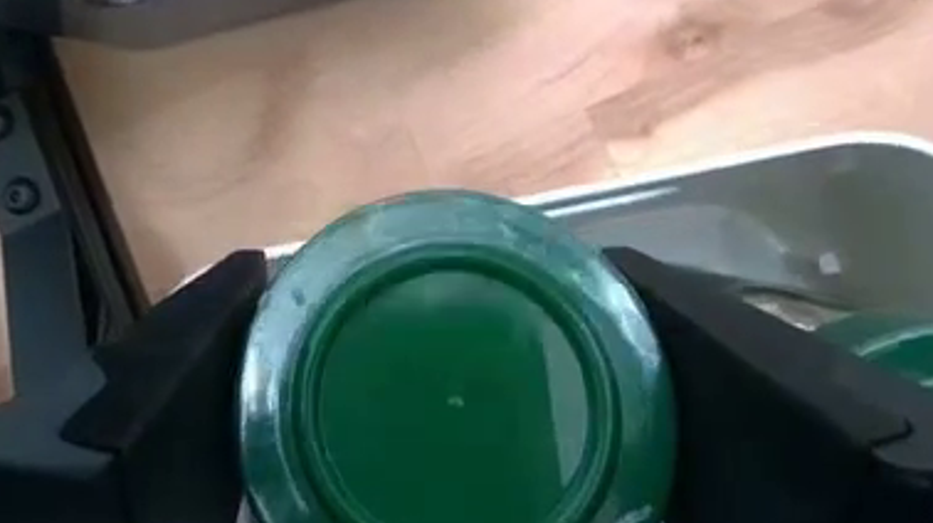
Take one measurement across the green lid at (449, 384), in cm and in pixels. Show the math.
Real size ~ 4.3 cm
Endpoints: (240, 384), (667, 384)
Size in the image = 667 - 240 = 427 px
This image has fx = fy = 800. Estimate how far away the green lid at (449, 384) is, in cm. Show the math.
Depth = focal length * real size / size in the image = 800 * 4.3 / 427 = 8.1 cm
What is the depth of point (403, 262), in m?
0.080
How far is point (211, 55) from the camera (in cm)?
22.3
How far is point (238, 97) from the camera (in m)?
0.220
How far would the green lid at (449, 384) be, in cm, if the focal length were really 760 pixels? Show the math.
Depth = focal length * real size / size in the image = 760 * 4.3 / 427 = 7.7 cm
